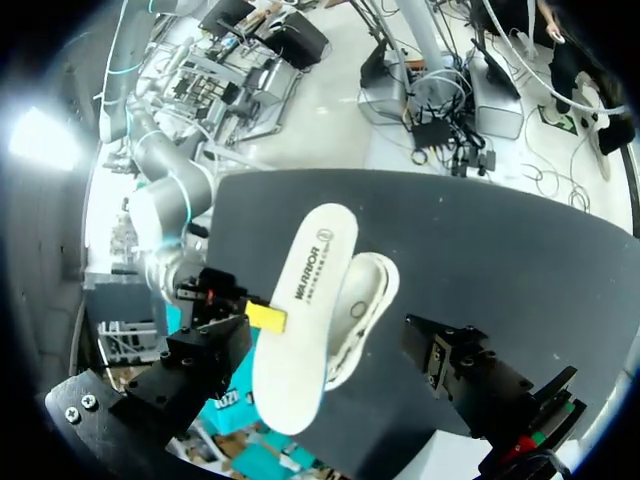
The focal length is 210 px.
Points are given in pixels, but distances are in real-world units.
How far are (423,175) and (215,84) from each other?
3789 mm

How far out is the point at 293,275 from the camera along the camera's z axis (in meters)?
0.202

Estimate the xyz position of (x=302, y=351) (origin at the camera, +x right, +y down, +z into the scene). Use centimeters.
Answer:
(-2.1, 9.6, 17.5)

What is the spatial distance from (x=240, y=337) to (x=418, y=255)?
256 mm

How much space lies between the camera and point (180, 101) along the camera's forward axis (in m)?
2.149

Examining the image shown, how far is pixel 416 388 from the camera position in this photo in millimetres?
250

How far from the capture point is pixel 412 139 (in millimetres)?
904

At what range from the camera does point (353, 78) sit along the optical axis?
1212 millimetres

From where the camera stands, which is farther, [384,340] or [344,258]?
[384,340]

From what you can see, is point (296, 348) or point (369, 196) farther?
point (369, 196)

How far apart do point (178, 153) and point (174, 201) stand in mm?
128

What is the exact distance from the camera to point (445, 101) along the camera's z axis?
720 millimetres

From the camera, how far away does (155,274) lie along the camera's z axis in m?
0.248

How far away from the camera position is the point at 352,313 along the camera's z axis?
0.312m

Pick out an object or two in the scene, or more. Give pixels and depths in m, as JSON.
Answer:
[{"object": "insole", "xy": [301, 311], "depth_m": 0.187}]

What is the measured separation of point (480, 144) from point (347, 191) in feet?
2.729

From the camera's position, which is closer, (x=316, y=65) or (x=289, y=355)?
(x=289, y=355)

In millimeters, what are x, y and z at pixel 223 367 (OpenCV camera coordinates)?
(-41, 49, 68)
